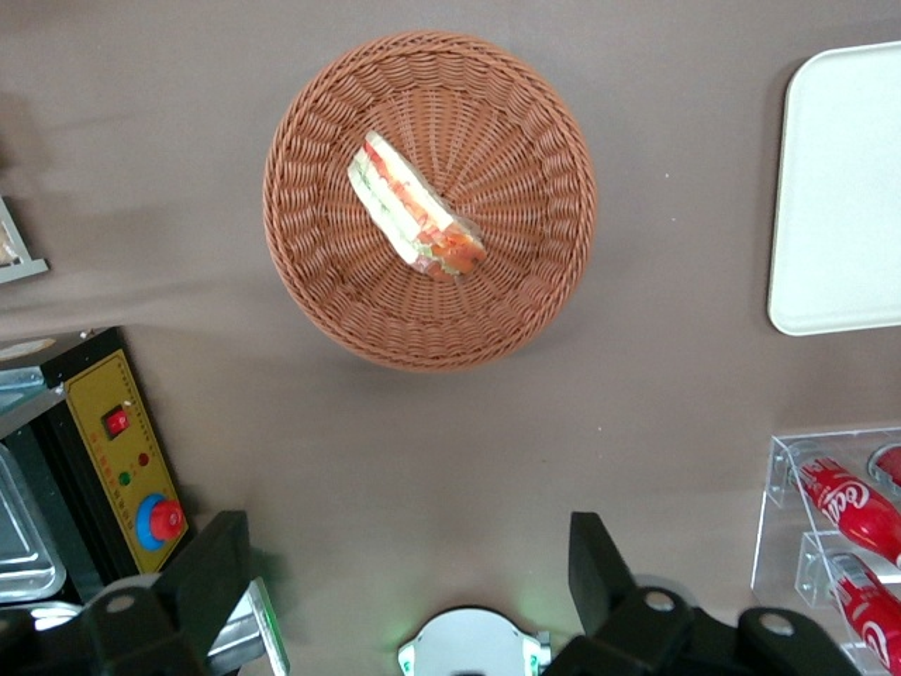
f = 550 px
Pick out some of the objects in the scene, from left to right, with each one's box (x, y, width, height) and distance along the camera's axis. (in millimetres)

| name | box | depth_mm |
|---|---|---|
| brown wicker basket | [263, 31, 334, 339] | 499 |
| wrapped sandwich | [348, 131, 138, 149] | 416 |
| clear acrylic organizer | [752, 428, 149, 248] | 674 |
| white tray | [769, 42, 132, 293] | 544 |
| red soda bottle | [793, 451, 108, 117] | 512 |
| red soda bottle | [828, 553, 73, 123] | 509 |

